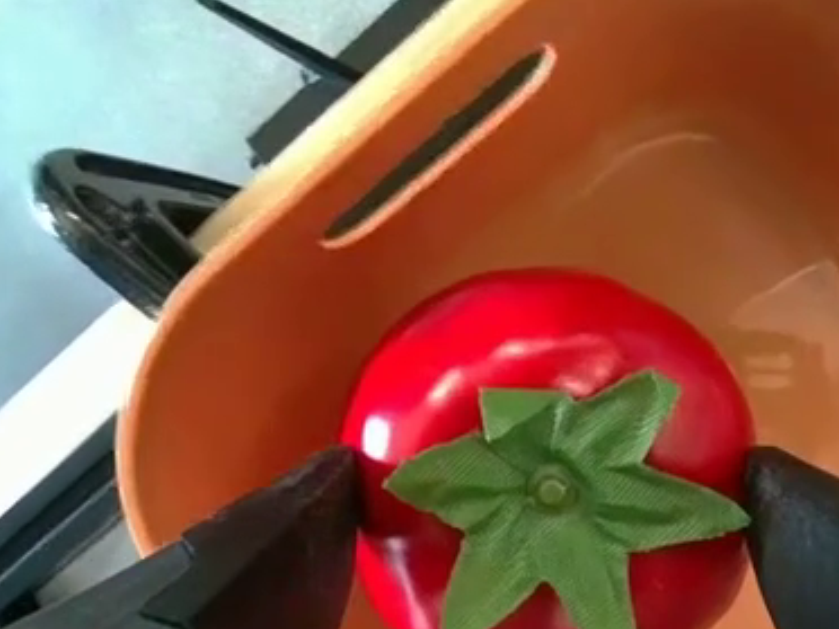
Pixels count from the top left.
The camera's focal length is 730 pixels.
Is the gap between the fingertips and the tomato at pixel (549,427) smaller than 40 millimetres?
yes
